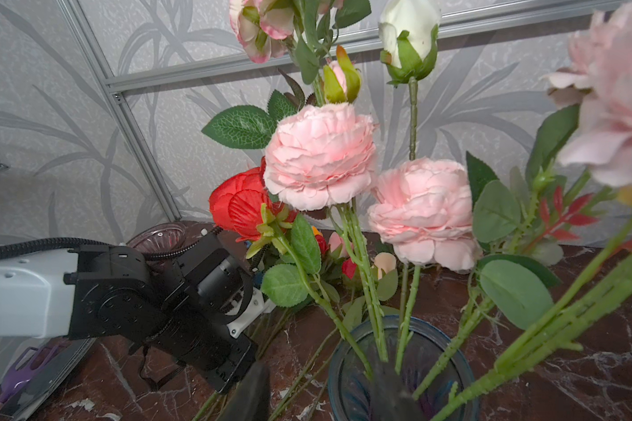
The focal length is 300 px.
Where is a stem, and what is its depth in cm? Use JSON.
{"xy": [404, 326], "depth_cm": 22.7}
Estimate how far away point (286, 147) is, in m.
0.172
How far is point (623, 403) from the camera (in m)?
0.356
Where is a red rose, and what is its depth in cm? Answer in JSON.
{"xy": [238, 198], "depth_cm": 24.7}
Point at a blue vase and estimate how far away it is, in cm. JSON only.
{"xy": [347, 381], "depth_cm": 23.0}
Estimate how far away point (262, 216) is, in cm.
24.9
